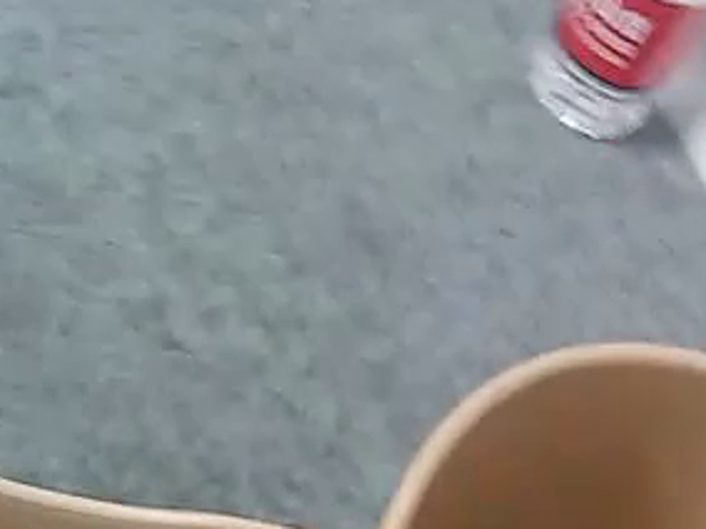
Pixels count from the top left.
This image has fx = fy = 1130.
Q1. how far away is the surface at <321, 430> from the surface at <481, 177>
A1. ~17 centimetres.

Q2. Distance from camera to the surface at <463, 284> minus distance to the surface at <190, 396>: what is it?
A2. ~7 centimetres.

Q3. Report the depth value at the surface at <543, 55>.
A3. ~61 centimetres.

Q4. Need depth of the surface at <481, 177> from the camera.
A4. ~55 centimetres.

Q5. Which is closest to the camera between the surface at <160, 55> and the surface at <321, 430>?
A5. The surface at <321, 430>.

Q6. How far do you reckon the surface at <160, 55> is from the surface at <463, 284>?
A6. ~17 centimetres.

